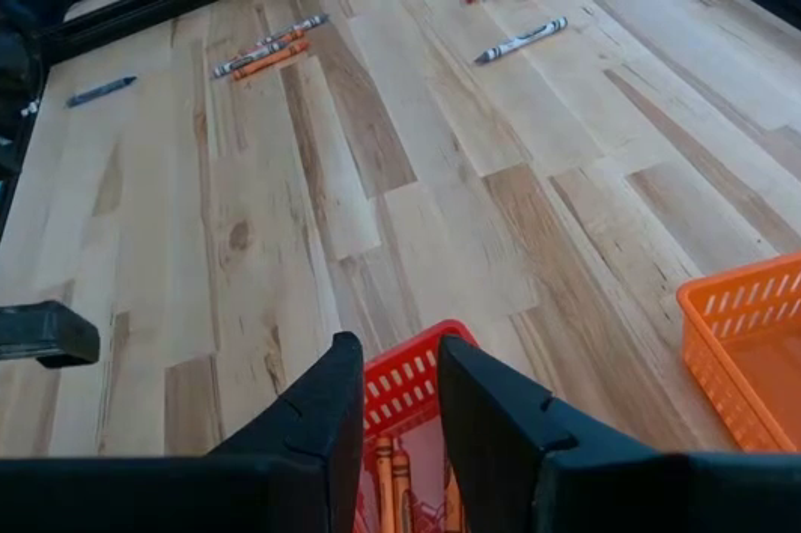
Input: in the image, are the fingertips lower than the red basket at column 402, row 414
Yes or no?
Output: No.
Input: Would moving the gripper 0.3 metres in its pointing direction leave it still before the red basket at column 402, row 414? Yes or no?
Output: No.
